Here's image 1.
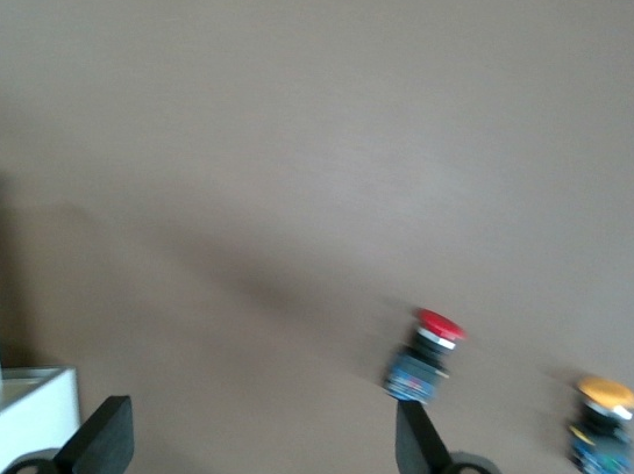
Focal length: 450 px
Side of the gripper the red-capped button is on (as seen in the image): right
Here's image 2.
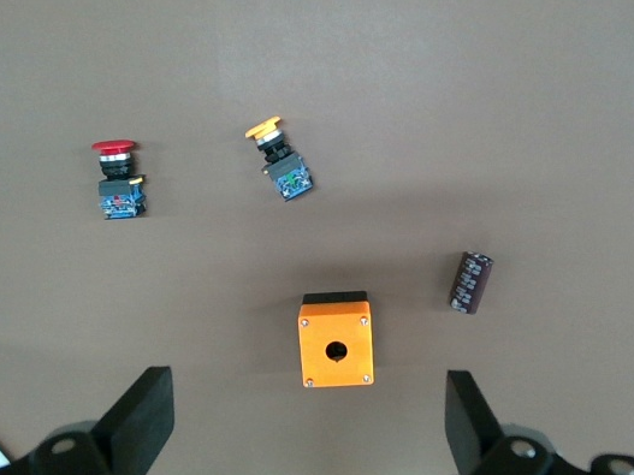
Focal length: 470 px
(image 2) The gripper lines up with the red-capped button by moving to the left.
